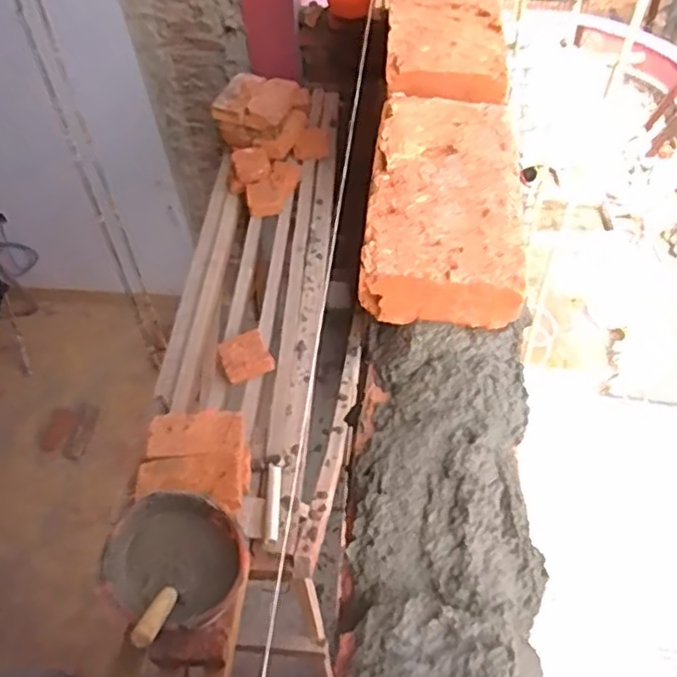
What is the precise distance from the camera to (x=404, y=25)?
568 millimetres

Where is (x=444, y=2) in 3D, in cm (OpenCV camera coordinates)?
(9.8, -31.0, 59.4)

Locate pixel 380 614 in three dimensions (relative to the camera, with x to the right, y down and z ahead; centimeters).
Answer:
(2.0, 13.5, 32.4)

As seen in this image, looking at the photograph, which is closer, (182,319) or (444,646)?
(444,646)

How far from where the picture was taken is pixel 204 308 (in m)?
1.867

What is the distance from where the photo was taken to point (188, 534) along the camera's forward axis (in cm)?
126.2

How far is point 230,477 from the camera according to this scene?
54.65 inches

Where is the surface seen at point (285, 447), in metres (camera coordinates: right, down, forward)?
(-0.129, 0.267, 1.619)

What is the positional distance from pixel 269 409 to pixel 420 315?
4.295 feet

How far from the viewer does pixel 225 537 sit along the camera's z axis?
1260 mm

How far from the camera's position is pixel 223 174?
7.422 ft

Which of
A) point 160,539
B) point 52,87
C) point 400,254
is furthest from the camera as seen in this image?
point 52,87

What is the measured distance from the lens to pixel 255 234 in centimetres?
208.2

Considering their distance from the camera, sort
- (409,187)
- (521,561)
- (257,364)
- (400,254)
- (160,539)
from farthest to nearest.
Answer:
(257,364), (160,539), (409,187), (400,254), (521,561)

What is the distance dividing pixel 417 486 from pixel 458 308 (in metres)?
0.119

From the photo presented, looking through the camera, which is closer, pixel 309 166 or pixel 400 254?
pixel 400 254

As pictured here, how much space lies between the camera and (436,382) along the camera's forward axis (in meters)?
0.399

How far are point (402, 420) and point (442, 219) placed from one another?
0.432 ft

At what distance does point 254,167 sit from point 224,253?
0.346 m

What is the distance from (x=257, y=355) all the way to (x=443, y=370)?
1.357 m

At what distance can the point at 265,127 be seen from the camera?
7.076 feet

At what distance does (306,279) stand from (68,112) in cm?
97.2

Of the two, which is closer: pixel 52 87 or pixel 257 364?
pixel 257 364
